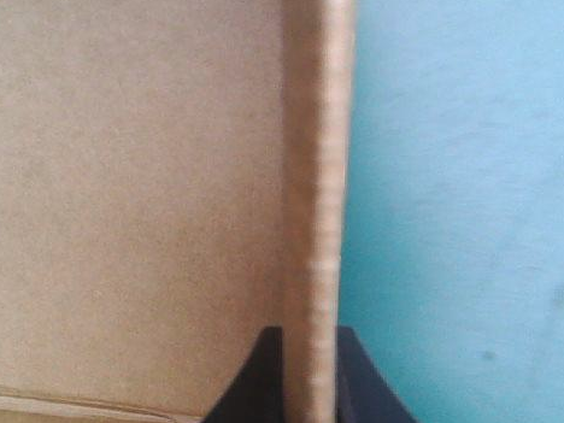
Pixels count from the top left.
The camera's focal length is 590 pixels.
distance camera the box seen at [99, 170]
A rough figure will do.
The box seen at [99, 170] sits about 252 millimetres away.
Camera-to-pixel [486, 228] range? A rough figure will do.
Approximately 247 millimetres.
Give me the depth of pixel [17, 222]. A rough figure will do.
About 260 millimetres from the camera.
